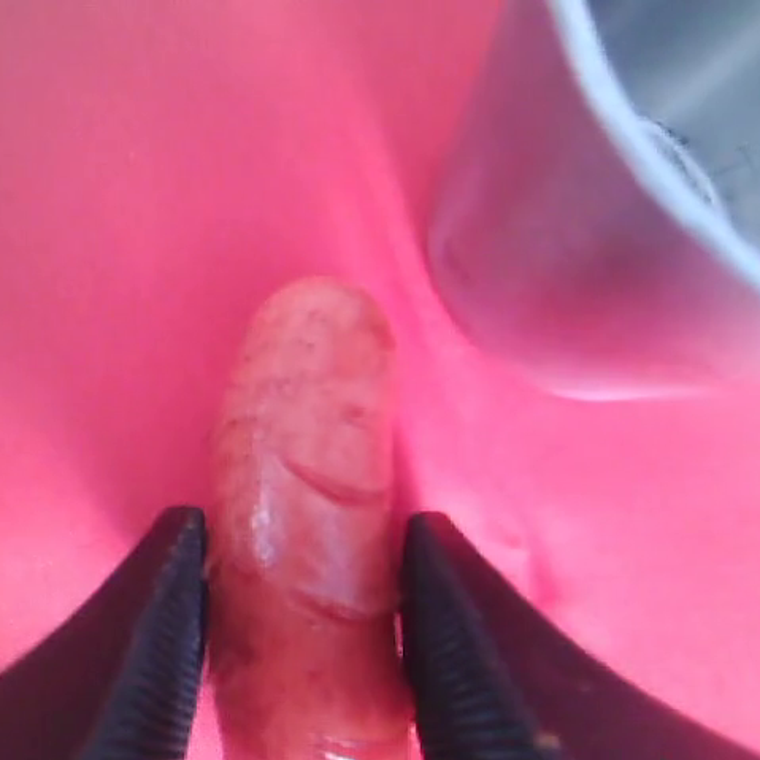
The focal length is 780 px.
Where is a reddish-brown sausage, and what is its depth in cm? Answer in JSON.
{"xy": [310, 686], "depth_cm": 9.6}
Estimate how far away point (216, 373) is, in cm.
13.2
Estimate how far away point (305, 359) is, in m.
0.107
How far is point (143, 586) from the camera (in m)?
0.091
